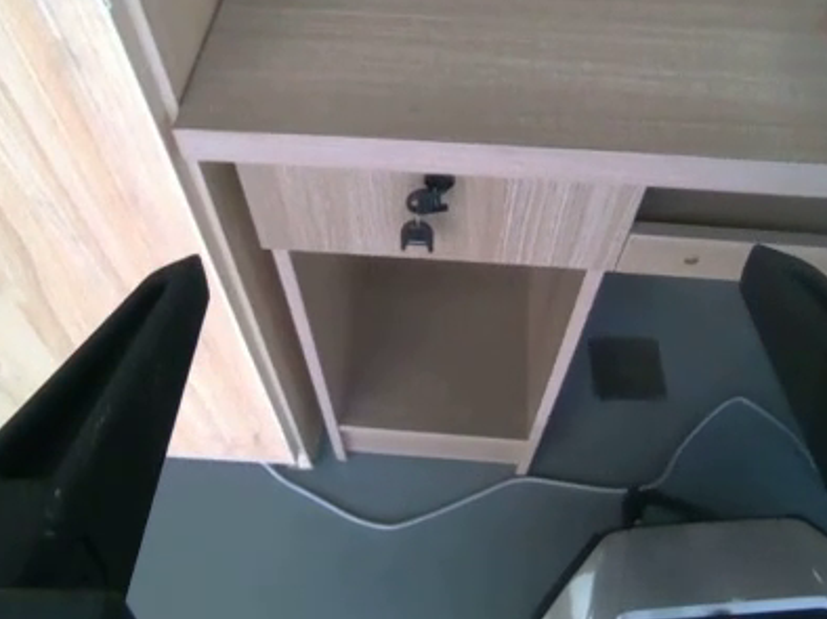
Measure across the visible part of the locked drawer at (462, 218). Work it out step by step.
Real span ≈ 27.8 cm
Endpoints: (250, 206), (627, 228)
Span in the image = √((627 − 250)² + (228 − 206)²) = 378 px
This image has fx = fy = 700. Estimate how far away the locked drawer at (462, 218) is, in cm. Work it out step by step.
Distance from the camera = focal length × real span / span in the image = 700 × 27.8 / 378 = 51.5 cm
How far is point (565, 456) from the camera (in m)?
1.03
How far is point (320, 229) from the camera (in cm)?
53.4
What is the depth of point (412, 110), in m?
0.45
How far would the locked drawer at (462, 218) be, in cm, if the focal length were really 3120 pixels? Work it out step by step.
Distance from the camera = focal length × real span / span in the image = 3120 × 27.8 / 378 = 229.5 cm
